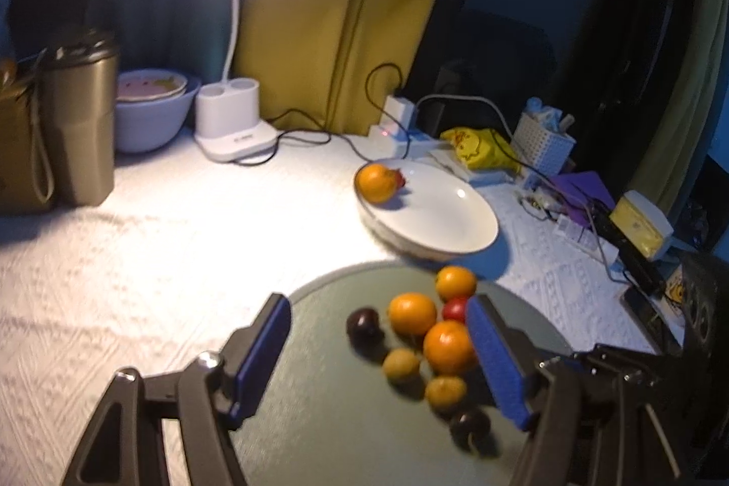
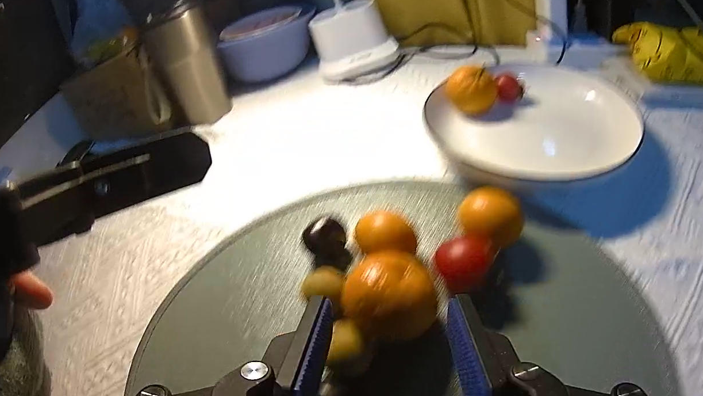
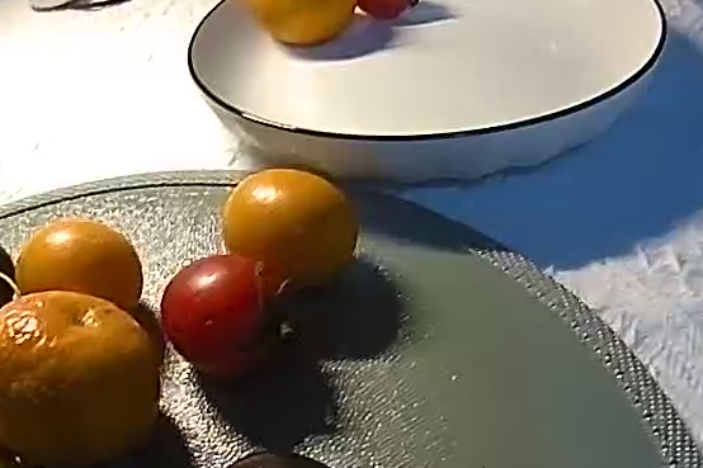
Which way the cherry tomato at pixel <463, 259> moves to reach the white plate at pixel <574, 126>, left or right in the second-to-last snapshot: right.
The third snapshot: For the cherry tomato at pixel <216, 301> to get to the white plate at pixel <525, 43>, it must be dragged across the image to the right.
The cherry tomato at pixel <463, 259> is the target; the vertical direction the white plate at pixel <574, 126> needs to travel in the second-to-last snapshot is down.
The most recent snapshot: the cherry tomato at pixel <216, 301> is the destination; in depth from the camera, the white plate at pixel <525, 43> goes closer
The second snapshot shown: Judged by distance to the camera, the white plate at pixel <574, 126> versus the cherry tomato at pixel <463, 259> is farther.
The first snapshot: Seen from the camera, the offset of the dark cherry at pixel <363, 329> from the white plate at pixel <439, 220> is 0.08 m left, 0.07 m down and 0.17 m back.
